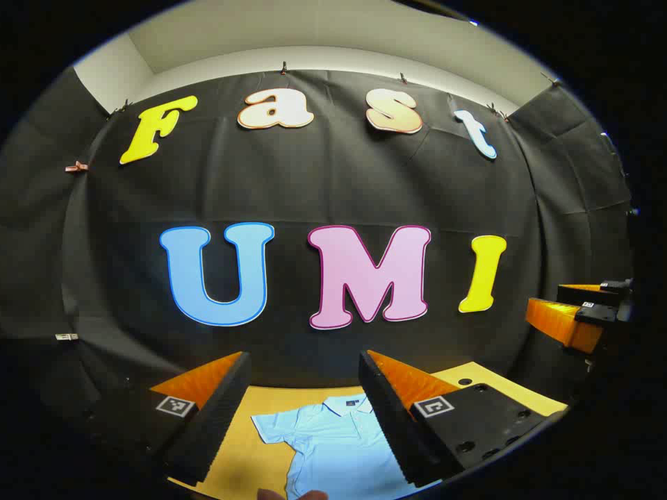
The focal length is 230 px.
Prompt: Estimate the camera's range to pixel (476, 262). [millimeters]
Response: 674 millimeters.

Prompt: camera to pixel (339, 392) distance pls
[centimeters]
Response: 62.3 centimeters.

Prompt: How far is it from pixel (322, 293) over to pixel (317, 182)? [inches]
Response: 13.7 inches.

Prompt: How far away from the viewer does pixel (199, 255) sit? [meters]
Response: 0.523 meters.

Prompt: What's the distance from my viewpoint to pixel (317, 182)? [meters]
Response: 0.595 meters.

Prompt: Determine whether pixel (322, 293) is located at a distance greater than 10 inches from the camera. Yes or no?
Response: Yes.

